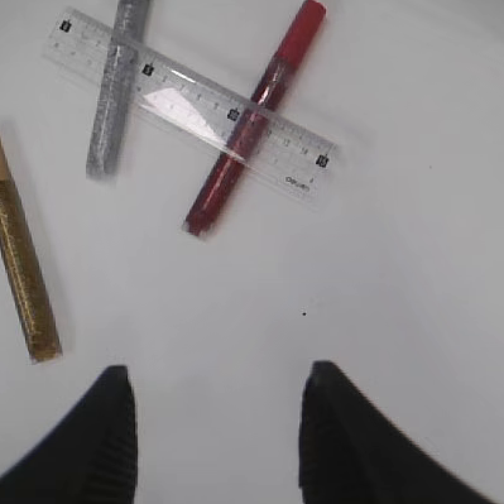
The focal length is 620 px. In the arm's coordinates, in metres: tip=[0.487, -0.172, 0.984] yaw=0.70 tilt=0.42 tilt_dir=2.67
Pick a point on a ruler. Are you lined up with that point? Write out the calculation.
Ruler: pixel (291, 161)
Where the gripper would land: (272, 285)
Gap right in the picture: about 0.010 m
Gap up in the picture: about 0.063 m
Picture right, in the arm's axes = (cos(yaw), sin(yaw)) = (cos(0.70), sin(0.70)) = (0.765, 0.644)
Picture up, in the arm's axes = (-sin(yaw), cos(yaw)) = (-0.644, 0.765)
Move = gap right * picture right + gap up * picture up = 0.010 * (0.765, 0.644) + 0.063 * (-0.644, 0.765) = (-0.033, 0.055) m
Target = tip + move = (0.487, -0.172) + (-0.033, 0.055) = (0.454, -0.117) m
Distance to move = sqrt((-0.033)^2 + 0.055^2) = 0.064 m
Lined up (within 0.02 m)? 0.064 >= 0.02, so no
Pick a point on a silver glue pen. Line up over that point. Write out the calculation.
Silver glue pen: pixel (134, 3)
Where the gripper would land: (272, 285)
Gap right in the picture: about -0.071 m
Gap up in the picture: about 0.144 m
Picture right, in the arm's axes = (cos(yaw), sin(yaw)) = (cos(0.70), sin(0.70)) = (0.765, 0.644)
Picture up, in the arm's axes = (-sin(yaw), cos(yaw)) = (-0.644, 0.765)
Move = gap right * picture right + gap up * picture up = -0.071 * (0.765, 0.644) + 0.144 * (-0.644, 0.765) = (-0.147, 0.064) m
Target = tip + move = (0.487, -0.172) + (-0.147, 0.064) = (0.340, -0.108) m
Distance to move = sqrt((-0.147)^2 + 0.064^2) = 0.160 m
Lined up before the move (within 0.02 m)? 0.160 >= 0.02, so no
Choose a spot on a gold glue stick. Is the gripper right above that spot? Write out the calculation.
Gold glue stick: pixel (5, 206)
Where the gripper would land: (272, 285)
Gap right in the picture: about -0.140 m
Gap up in the picture: about 0.041 m
Picture right, in the arm's axes = (cos(yaw), sin(yaw)) = (cos(0.70), sin(0.70)) = (0.765, 0.644)
Picture up, in the arm's axes = (-sin(yaw), cos(yaw)) = (-0.644, 0.765)
Move = gap right * picture right + gap up * picture up = -0.140 * (0.765, 0.644) + 0.041 * (-0.644, 0.765) = (-0.134, -0.059) m
Target = tip + move = (0.487, -0.172) + (-0.134, -0.059) = (0.353, -0.231) m
Distance to move = sqrt((-0.134)^2 + (-0.059)^2) = 0.146 m
Lined up (within 0.02 m)? 0.146 >= 0.02, so no
